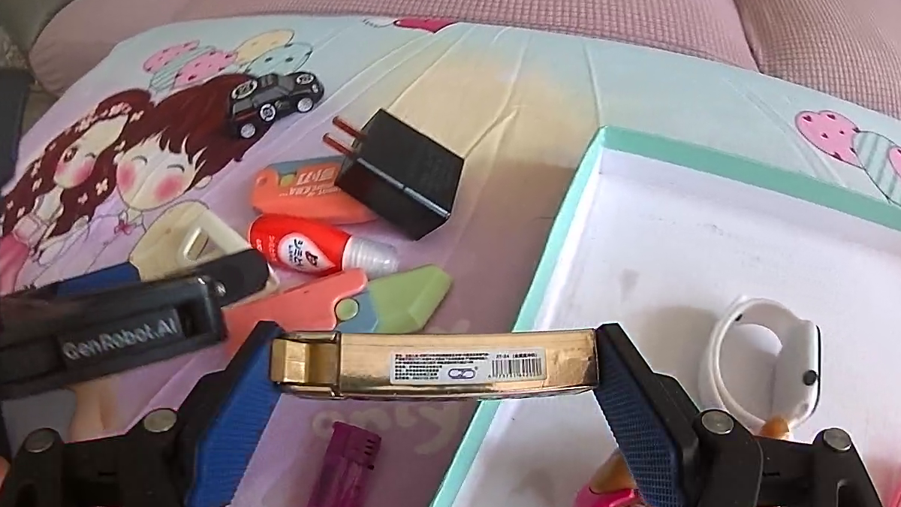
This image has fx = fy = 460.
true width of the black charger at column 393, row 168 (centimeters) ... 5.5
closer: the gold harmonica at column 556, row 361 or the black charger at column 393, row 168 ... gold harmonica
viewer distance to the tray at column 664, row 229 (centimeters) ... 20.1
